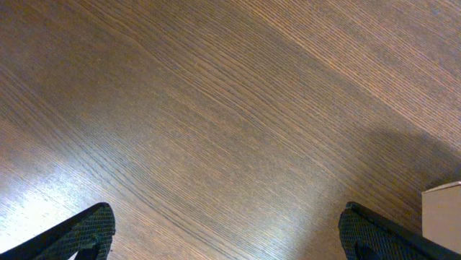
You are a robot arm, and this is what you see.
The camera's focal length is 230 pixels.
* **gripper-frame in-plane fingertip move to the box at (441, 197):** Right 22.4 centimetres and down 10.0 centimetres
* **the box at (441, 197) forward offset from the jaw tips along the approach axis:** 12.0 centimetres
